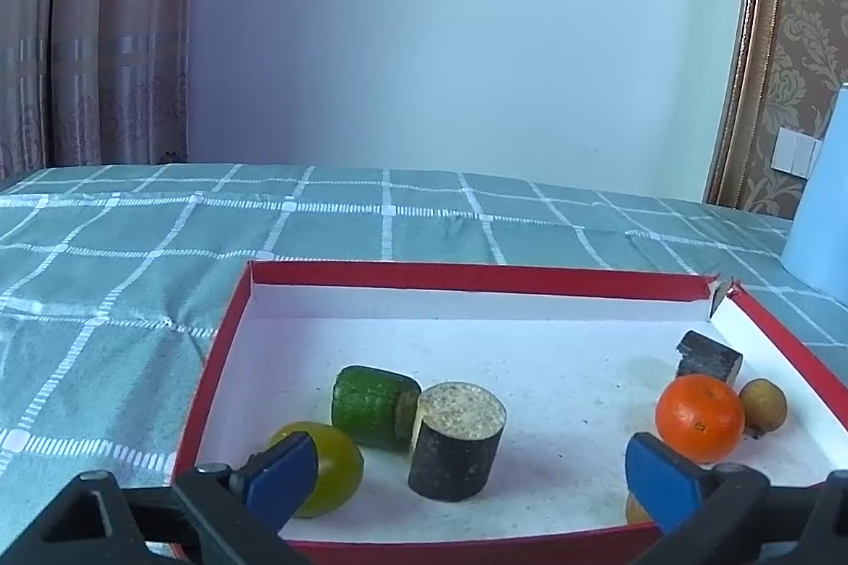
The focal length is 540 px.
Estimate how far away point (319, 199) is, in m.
0.499
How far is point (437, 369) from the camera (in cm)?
27.8
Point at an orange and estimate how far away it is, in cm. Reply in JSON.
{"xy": [701, 427], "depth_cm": 22.7}
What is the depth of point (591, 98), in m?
1.055
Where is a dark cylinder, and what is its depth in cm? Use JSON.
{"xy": [456, 451], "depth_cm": 18.8}
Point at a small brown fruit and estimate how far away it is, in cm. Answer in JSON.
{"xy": [764, 404], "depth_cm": 25.4}
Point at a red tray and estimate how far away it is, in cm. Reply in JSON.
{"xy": [213, 371], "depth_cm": 20.7}
